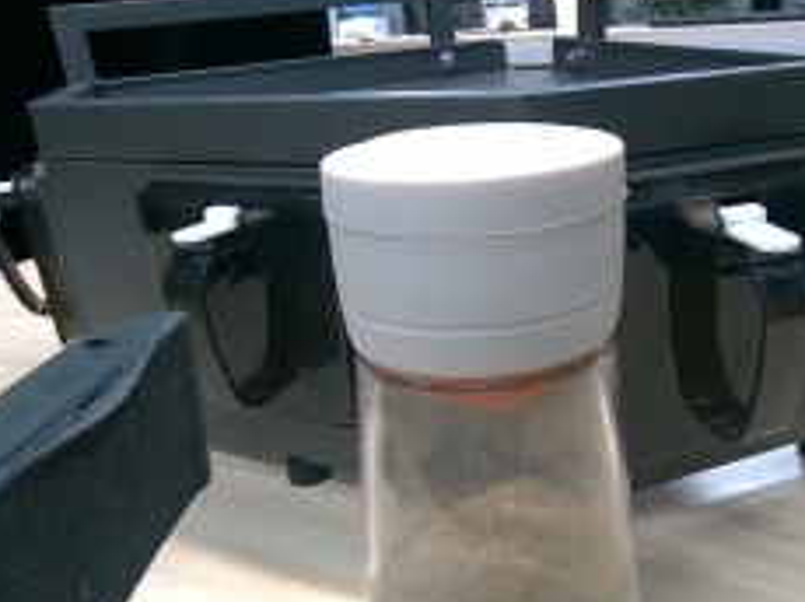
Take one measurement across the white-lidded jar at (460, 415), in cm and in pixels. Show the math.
True span ~ 4.7 cm
Opposite edges: (362, 419), (614, 410)
Span in pixels = sqrt((614 - 362)**2 + (419 - 410)**2) = 252 px
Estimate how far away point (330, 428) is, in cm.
24.6
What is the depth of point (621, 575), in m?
0.153
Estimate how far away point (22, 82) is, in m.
1.536
